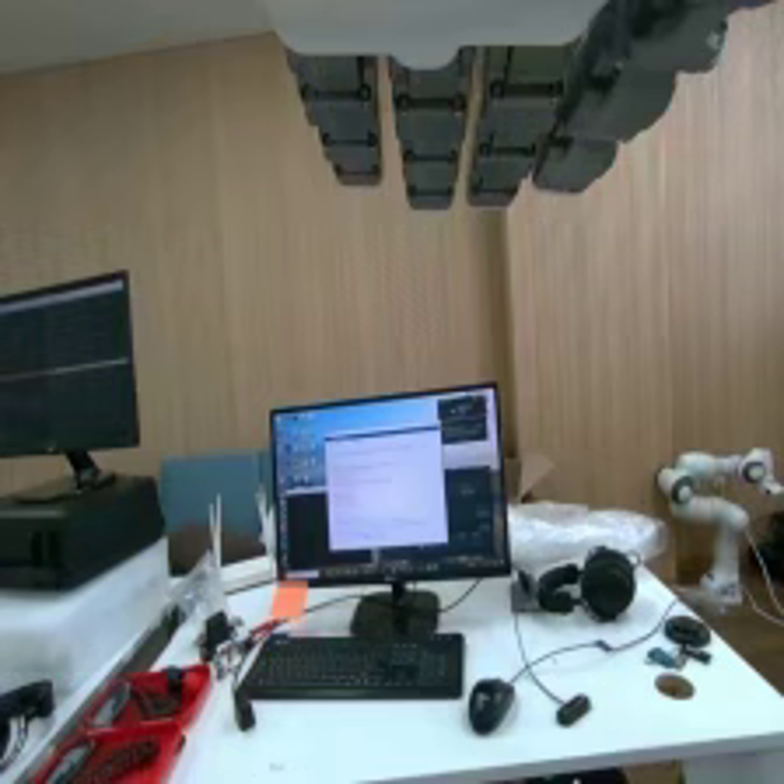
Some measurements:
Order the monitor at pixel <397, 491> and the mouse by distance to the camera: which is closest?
The mouse
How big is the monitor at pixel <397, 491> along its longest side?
Roughly 51.8 cm
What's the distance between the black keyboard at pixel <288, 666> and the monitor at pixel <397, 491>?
Roughly 35.6 cm
